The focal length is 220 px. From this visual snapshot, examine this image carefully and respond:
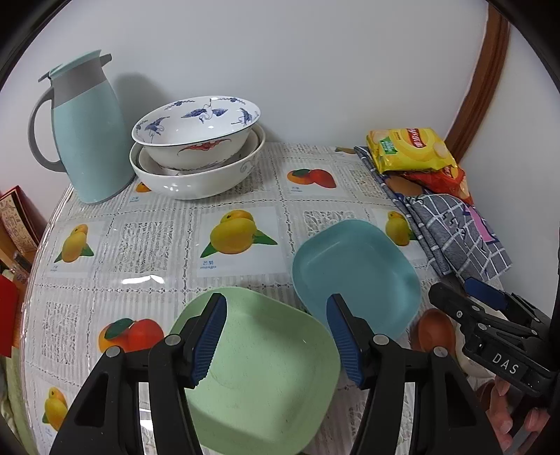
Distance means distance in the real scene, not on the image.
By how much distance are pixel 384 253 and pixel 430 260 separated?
0.349 ft

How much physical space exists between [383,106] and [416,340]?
0.459 m

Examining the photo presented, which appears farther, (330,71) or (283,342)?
(330,71)

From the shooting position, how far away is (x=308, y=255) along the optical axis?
0.759 feet

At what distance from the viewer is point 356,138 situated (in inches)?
16.91

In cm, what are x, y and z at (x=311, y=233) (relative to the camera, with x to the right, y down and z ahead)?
(4.4, -1.3, 27.0)

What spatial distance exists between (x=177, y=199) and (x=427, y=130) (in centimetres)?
48.5

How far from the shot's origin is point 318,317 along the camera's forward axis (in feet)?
0.591

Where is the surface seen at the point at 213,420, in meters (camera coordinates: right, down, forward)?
(-0.055, 0.154, 0.136)

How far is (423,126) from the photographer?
0.411 m

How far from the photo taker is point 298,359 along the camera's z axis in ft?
0.569

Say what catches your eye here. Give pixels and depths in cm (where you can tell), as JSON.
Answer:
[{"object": "green plate", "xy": [266, 377], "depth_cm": 16.4}, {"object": "jug", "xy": [87, 139]}]

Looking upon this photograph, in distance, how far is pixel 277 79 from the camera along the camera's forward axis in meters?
0.304

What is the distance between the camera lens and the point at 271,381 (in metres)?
0.163

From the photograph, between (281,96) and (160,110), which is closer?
(160,110)

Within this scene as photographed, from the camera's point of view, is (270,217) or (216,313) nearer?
(216,313)

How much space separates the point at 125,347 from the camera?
0.526 ft

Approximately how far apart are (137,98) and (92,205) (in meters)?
0.205
